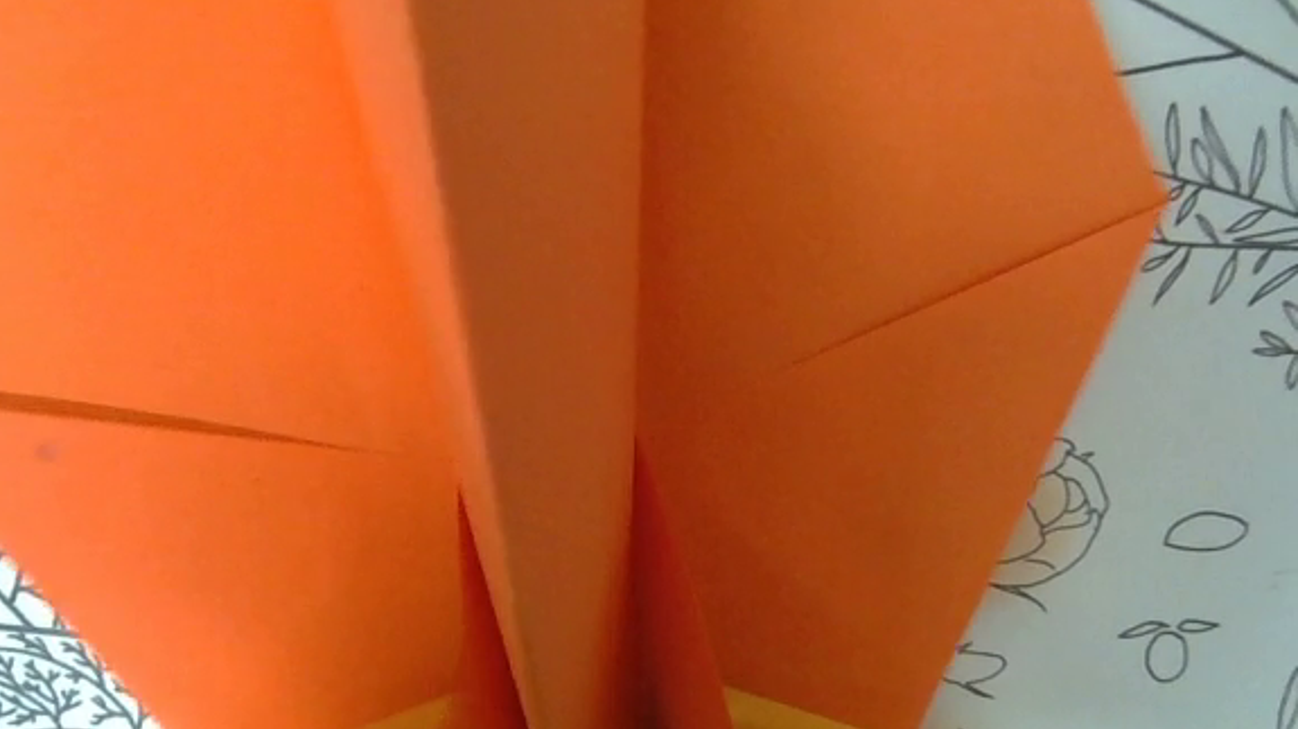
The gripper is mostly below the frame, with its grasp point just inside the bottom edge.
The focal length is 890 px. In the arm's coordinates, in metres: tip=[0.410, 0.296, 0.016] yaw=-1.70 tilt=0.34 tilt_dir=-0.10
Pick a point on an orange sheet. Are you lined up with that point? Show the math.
Orange sheet: at (362, 188)
Going straight down, the gripper lands at: (593, 725)
Error right in the image ≈ -0.021 m
Error up in the image ≈ 0.056 m
Image right, in the arm's axes = (cos(yaw), sin(yaw)) = (cos(-1.70), sin(-1.70)) = (-0.129, -0.992)
Image up, in the arm's axes = (-sin(yaw), cos(yaw)) = (0.992, -0.129)
Move = error right · image right + error up · image up = -0.021 · (-0.129, -0.992) + 0.056 · (0.992, -0.129) = (0.058, 0.014) m
Target = tip + move = (0.410, 0.296) + (0.058, 0.014) = (0.468, 0.310) m
Distance to move = √(0.058² + 0.014²) = 0.060 m
Lined up (within 0.02 m)? 0.060 ≥ 0.02, so no
